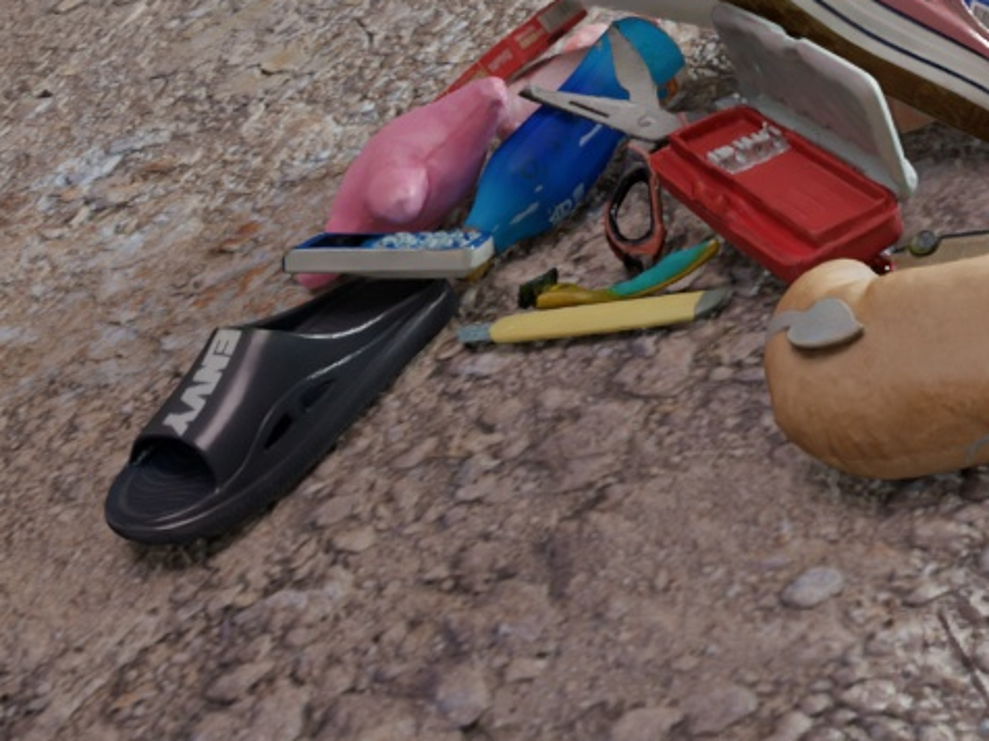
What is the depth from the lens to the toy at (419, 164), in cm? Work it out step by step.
Edge pixels: (498, 78), (364, 232)
Actual size parallel to the image plane ≈ 13.8 cm
Size in pixels = √((498 - 364)² + (232 - 78)²) = 204 px
Focal length ≈ 1910 px
Distance = focal length × actual size / size in pixels = 1910 × 13.8 / 204 = 129.2 cm
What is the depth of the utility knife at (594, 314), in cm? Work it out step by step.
Edge pixels: (458, 335), (723, 304)
Actual size parallel to the image plane ≈ 15.5 cm
Size in pixels = √((723 - 458)² + (335 - 304)²) = 267 px
Distance = focal length × actual size / size in pixels = 1910 × 15.5 / 267 = 110.9 cm
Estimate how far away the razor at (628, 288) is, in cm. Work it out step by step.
Edge pixels: (518, 296), (716, 256)
Actual size parallel to the image plane ≈ 11.8 cm
Size in pixels = √((716 - 518)² + (296 - 256)²) = 202 px
Distance = focal length × actual size / size in pixels = 1910 × 11.8 / 202 = 111.6 cm
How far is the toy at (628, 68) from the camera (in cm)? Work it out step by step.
Edge pixels: (530, 113), (636, 45)
Actual size parallel to the image plane ≈ 9.2 cm
Size in pixels = √((636 - 530)² + (113 - 45)²) = 126 px
Distance = focal length × actual size / size in pixels = 1910 × 9.2 / 126 = 139.5 cm
